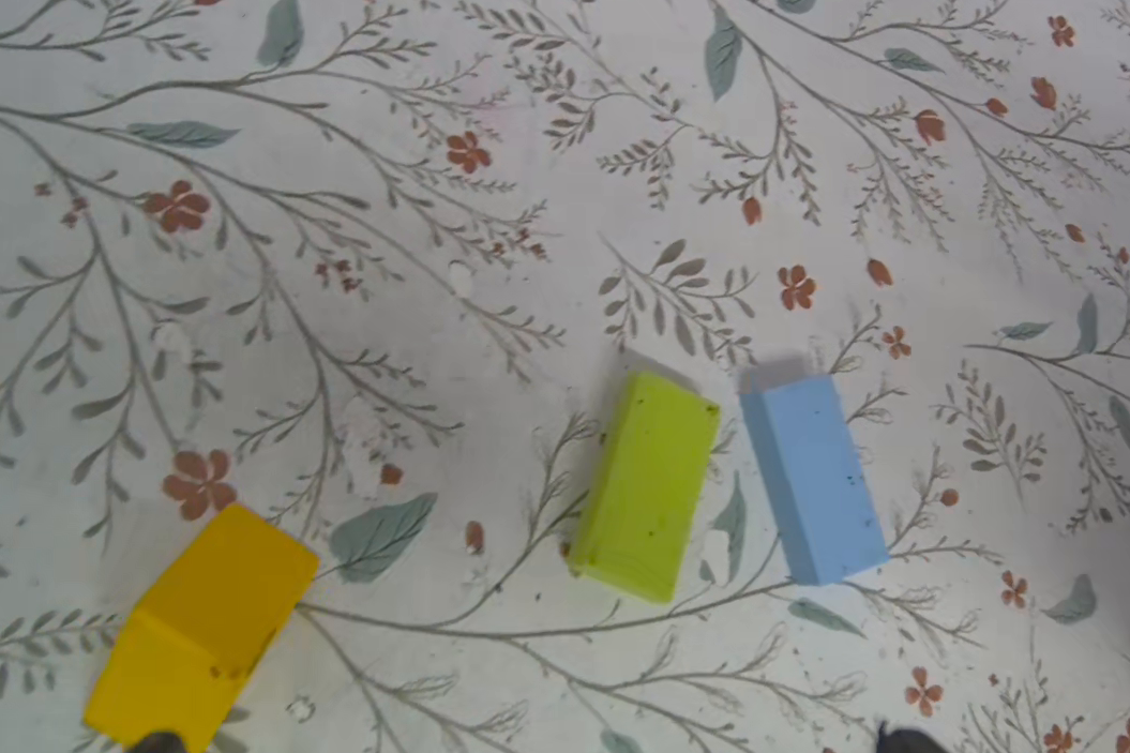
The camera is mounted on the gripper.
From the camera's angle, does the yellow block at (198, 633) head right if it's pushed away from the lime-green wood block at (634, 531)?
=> no
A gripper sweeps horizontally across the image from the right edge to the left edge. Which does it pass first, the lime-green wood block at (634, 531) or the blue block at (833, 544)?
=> the blue block
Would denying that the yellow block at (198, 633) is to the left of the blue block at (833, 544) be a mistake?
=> yes
